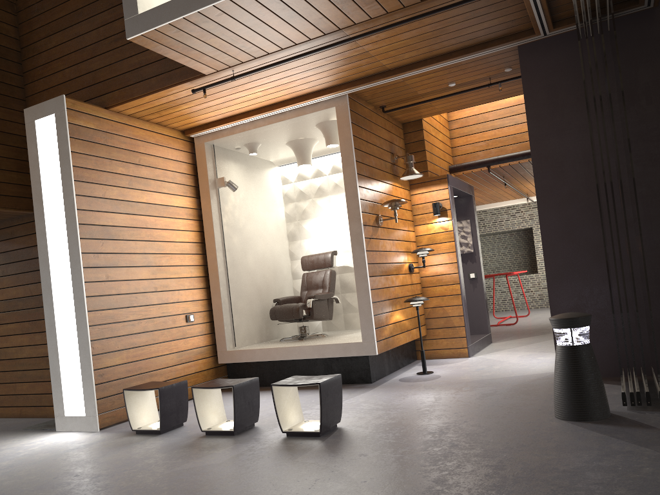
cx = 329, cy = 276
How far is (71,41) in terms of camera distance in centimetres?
585

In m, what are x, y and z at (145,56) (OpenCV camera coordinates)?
(-1.74, -2.08, 5.40)

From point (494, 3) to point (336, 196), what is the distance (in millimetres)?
3762

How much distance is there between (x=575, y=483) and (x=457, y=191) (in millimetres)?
5510

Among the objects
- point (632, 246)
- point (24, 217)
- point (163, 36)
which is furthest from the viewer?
point (24, 217)

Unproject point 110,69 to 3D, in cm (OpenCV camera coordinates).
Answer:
(-216, -203, 561)

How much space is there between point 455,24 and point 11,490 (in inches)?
184

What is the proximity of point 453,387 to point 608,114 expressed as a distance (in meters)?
2.76

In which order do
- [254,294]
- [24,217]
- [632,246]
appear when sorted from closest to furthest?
[632,246]
[24,217]
[254,294]

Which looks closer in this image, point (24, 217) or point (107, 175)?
point (107, 175)

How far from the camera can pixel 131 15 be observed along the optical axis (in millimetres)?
4228

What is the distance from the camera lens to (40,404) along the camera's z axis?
623 centimetres

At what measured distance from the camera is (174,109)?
5.88 meters

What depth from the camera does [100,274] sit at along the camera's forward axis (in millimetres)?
5365

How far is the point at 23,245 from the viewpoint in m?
6.28

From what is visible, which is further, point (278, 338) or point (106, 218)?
point (278, 338)

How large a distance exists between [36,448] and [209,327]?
2.34 metres

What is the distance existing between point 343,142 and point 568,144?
2148 millimetres

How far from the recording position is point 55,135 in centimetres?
529

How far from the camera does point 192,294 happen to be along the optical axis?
6483 millimetres

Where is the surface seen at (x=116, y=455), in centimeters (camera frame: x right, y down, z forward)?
(-157, 132, 420)

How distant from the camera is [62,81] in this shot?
233 inches

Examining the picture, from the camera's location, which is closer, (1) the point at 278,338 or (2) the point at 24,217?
(2) the point at 24,217
